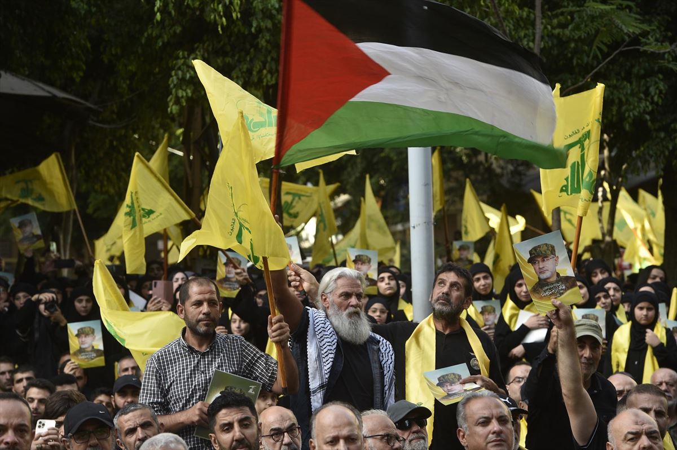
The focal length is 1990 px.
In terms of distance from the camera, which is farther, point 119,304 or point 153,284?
point 153,284

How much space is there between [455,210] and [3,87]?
46.7 meters

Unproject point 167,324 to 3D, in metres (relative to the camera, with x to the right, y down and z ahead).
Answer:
(-1.24, 0.72, 14.45)

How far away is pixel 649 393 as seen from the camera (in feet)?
40.8

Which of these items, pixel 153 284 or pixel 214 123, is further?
pixel 214 123

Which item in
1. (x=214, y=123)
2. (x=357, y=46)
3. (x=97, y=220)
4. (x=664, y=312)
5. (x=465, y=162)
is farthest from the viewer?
(x=97, y=220)

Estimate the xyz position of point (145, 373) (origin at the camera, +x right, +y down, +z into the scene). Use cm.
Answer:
(-107, 83, 1112)

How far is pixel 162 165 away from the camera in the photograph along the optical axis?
24.2 meters

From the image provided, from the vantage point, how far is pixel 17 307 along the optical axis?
20781mm

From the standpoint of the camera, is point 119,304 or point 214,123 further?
point 214,123

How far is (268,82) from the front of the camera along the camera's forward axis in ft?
86.6

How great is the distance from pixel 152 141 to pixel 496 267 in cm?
1713

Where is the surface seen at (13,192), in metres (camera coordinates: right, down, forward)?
(-4.21, -0.42, 25.87)

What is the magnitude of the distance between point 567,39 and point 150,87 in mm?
7676

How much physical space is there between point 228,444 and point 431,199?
699cm

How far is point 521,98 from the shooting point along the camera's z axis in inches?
431

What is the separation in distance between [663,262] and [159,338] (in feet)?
65.9

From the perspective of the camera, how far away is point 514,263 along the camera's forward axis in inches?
974

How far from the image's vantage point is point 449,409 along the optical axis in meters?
11.7

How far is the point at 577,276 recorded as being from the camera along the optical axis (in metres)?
18.4

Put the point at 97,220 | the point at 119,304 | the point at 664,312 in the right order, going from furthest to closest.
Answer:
the point at 97,220 → the point at 664,312 → the point at 119,304

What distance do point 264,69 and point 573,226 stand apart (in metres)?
7.72

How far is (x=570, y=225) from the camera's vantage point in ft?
105
